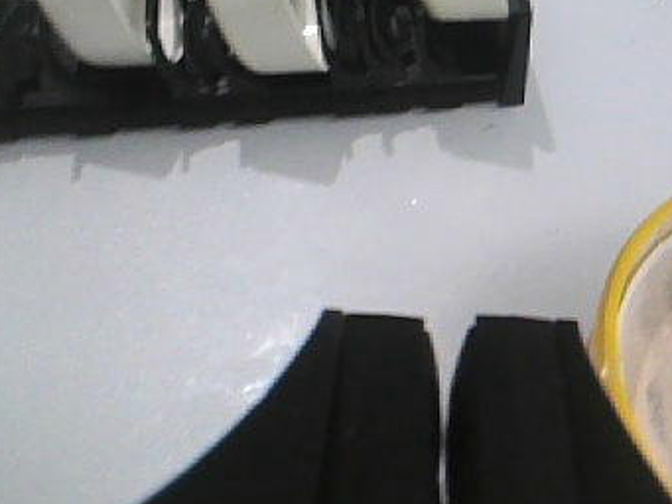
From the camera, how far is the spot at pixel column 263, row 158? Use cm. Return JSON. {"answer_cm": 59.0}
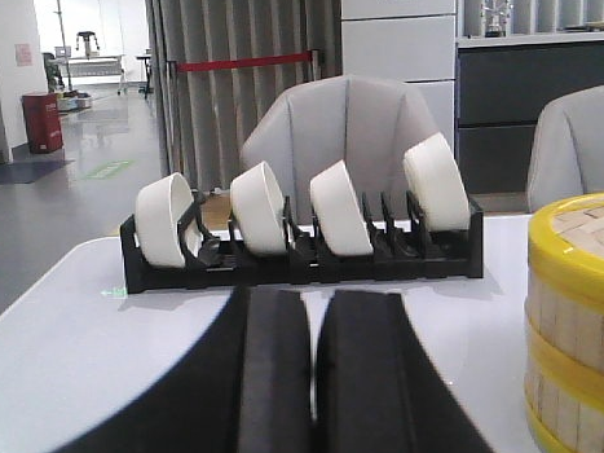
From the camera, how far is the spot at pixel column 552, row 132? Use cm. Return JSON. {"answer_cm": 106.4}
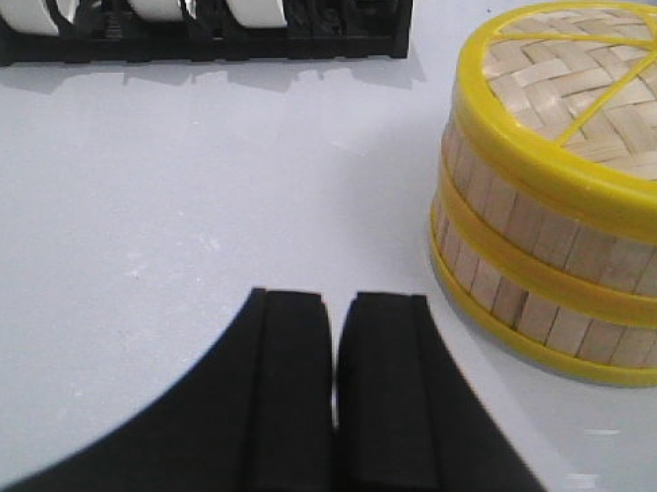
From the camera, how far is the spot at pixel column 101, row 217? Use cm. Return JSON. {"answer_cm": 48.5}
